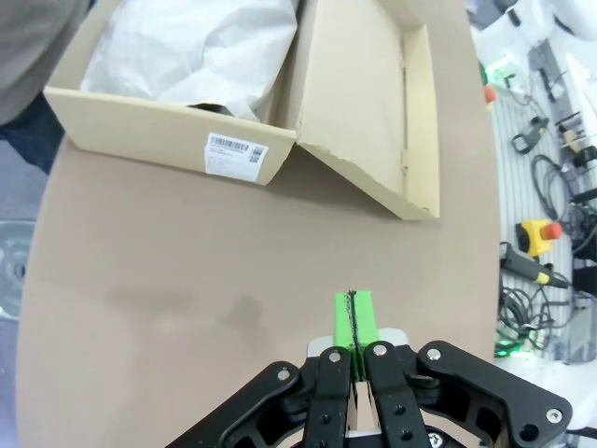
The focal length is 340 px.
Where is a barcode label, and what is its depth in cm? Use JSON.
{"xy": [235, 155], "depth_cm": 27.6}
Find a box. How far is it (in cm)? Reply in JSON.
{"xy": [141, 122], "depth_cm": 23.9}
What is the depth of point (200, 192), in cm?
33.7
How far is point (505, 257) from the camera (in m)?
0.597
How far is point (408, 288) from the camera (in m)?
0.393
